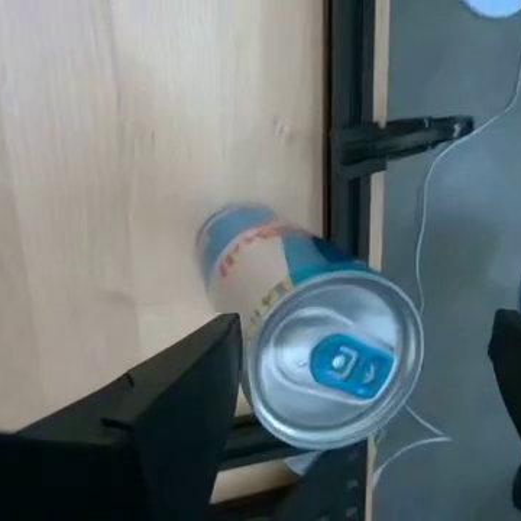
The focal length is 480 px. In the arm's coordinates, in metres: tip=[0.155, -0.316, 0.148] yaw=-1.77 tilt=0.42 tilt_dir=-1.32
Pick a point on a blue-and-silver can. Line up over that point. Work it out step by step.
Blue-and-silver can: at (327, 316)
Going straight down, the gripper lands at: (313, 312)
Offset right in the picture ~ 0.005 m
Offset up in the picture ~ -0.002 m
Picture right, in the arm's axes = (cos(yaw), sin(yaw)) = (cos(-1.77), sin(-1.77)) = (-0.198, -0.980)
Picture up, in the arm's axes = (-sin(yaw), cos(yaw)) = (0.980, -0.198)
Move = offset right * picture right + offset up * picture up = 0.005 * (-0.198, -0.980) + (-0.002) * (0.980, -0.198) = (-0.003, -0.005) m
Target = tip + move = (0.155, -0.316) + (-0.003, -0.005) = (0.152, -0.321) m
Length of the move = sqrt((-0.003)**2 + (-0.005)**2) = 0.006 m
Lined up before moving (within 0.02 m)? 0.006 < 0.02, so yes
